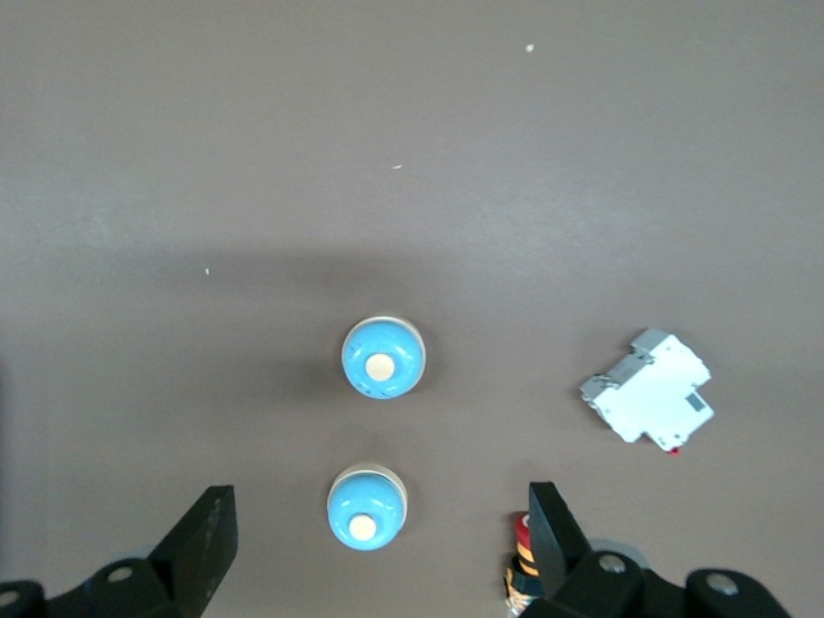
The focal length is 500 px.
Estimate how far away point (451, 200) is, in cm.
37.3
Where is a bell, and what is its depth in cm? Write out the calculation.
Pixel: (367, 505)
Edge pixels: (367, 465), (367, 551)
Apparent span = 551 - 465 = 86 px
Actual span ≈ 6.2 cm
Depth = focal length · actual span / apparent span = 500 · 6.2 / 86 = 36.0 cm
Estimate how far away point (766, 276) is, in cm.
37.2
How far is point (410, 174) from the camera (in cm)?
37.1
